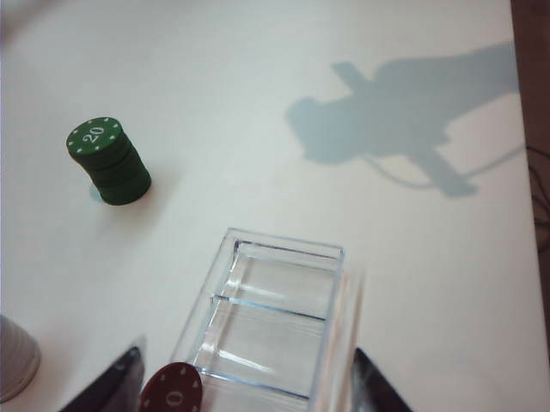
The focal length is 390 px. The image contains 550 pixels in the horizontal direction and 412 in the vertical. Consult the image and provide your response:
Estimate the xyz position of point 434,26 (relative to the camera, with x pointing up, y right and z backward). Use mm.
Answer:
(192, 161, -416)

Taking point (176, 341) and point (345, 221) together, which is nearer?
point (176, 341)

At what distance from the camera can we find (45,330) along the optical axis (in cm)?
24.4

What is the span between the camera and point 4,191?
0.328m

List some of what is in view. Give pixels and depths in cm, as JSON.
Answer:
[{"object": "chip", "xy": [172, 390], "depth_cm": 18.7}, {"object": "box", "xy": [284, 300], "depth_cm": 23.9}]

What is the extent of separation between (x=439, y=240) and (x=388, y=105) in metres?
0.144

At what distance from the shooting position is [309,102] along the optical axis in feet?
1.177

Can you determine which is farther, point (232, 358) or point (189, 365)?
point (232, 358)

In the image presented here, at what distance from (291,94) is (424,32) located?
165mm

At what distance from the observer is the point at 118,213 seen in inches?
11.76

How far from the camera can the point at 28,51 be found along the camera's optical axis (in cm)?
48.2

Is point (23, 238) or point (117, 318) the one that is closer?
point (117, 318)

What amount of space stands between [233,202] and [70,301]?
4.96 inches

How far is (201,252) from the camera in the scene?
268 mm

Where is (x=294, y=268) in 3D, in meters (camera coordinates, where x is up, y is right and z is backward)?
(-0.040, 0.008, -0.252)

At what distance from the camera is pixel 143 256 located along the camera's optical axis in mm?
272

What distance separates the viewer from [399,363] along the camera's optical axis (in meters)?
0.209

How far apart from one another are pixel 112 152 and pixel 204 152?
0.266 feet
